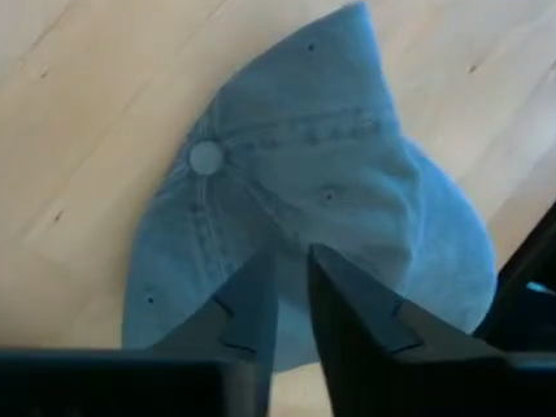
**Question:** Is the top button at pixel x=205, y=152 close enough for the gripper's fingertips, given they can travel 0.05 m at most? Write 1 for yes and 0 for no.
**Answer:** 0

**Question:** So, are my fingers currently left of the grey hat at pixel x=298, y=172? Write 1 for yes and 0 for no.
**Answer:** 1

